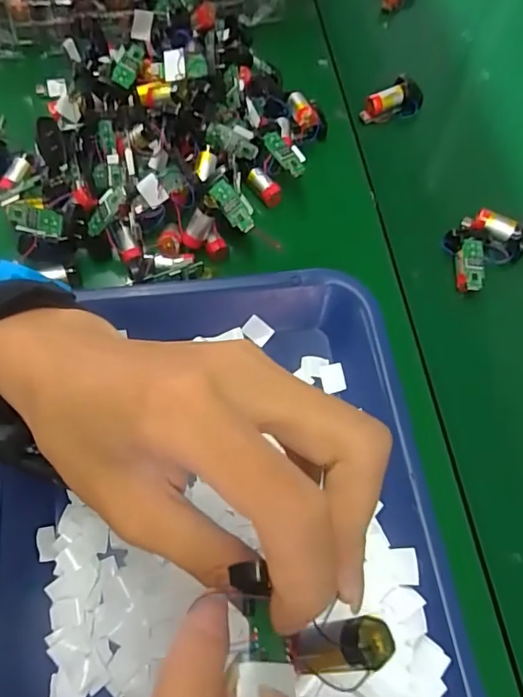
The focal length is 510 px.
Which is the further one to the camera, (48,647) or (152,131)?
(152,131)

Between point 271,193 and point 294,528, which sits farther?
point 271,193

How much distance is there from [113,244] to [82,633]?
26.3 cm

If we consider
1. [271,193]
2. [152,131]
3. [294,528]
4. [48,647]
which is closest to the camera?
[294,528]

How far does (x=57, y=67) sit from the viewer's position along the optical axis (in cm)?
49.8

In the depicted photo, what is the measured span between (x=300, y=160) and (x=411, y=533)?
0.946ft

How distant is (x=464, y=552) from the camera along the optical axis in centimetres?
42.7

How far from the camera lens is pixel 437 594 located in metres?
0.268

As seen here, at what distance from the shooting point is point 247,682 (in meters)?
0.126

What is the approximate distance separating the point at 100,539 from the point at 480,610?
1.025ft

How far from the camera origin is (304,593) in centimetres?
11.8

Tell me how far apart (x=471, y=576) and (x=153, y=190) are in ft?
1.304

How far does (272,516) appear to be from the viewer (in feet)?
0.378

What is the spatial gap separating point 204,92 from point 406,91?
0.188m

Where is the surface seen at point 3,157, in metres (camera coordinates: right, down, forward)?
(-0.204, -0.146, 0.415)

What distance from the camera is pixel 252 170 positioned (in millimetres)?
425

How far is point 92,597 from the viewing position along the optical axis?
0.892ft

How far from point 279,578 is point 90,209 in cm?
33.2

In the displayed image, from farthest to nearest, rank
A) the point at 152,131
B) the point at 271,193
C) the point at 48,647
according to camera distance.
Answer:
the point at 271,193 → the point at 152,131 → the point at 48,647

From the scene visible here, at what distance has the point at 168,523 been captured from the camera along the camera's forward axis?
0.154 m

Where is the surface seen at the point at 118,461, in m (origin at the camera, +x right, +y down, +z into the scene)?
(-0.045, 0.036, 0.153)

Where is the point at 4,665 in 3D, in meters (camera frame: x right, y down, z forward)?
(-0.138, 0.171, 0.246)

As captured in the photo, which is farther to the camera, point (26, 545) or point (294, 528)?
point (26, 545)
